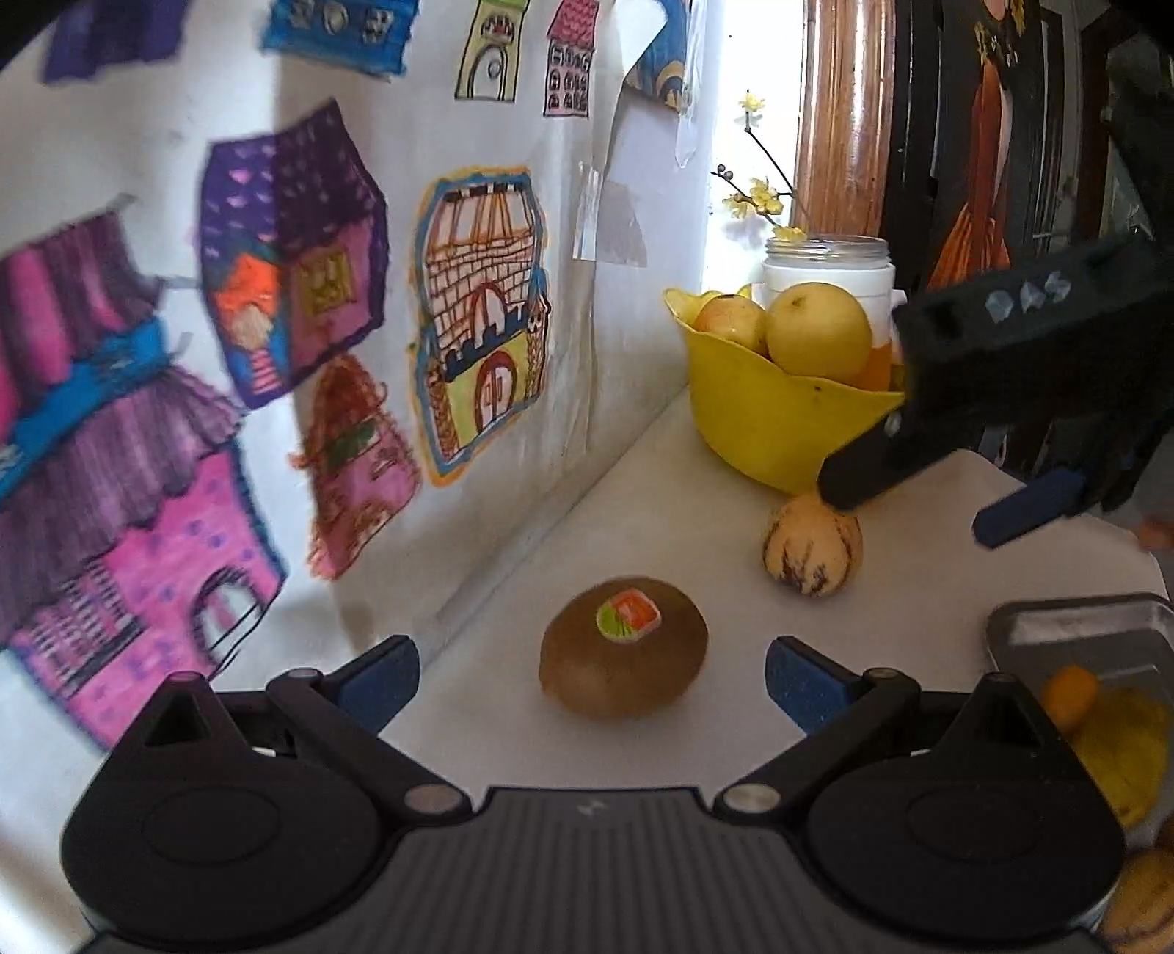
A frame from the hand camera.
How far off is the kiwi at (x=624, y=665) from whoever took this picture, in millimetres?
approximately 181 millimetres
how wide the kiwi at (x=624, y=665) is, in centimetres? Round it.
approximately 6 centimetres
